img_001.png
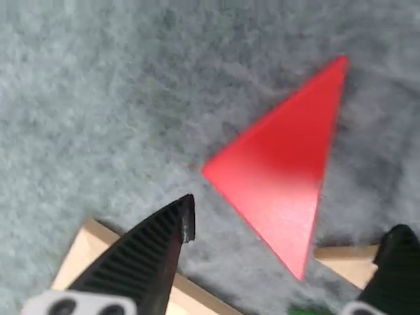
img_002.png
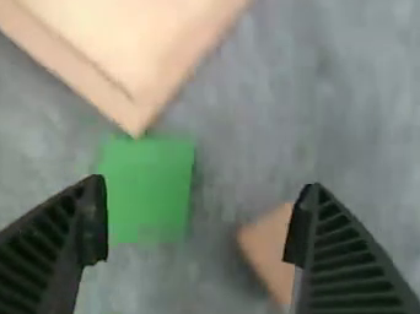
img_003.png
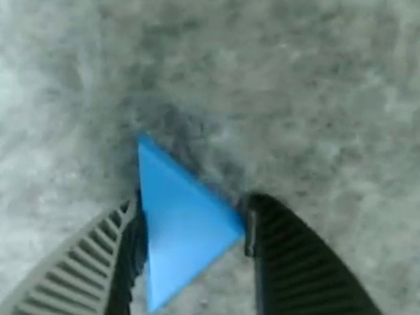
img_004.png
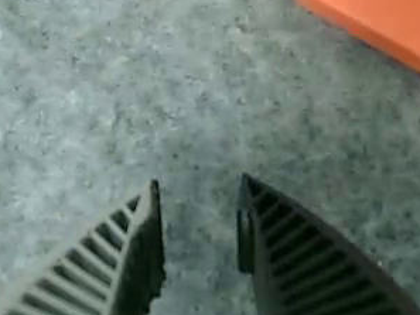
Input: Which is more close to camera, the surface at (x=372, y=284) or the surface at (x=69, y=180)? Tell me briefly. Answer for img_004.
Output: It's the surface at (x=372, y=284).
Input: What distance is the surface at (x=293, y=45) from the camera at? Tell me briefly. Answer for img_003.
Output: Roughly 10.7cm.
